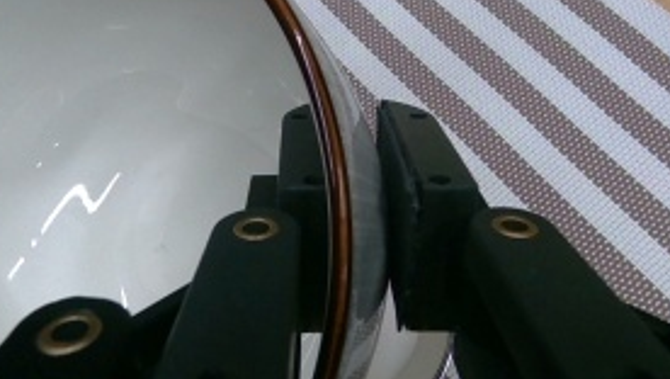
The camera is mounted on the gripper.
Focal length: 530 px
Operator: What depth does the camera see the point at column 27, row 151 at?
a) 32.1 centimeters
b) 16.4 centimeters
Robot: b)
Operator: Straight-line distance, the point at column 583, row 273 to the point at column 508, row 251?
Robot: 0.9 centimeters
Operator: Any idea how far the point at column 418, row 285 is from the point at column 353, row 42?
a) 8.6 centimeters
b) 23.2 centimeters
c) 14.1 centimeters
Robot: c)
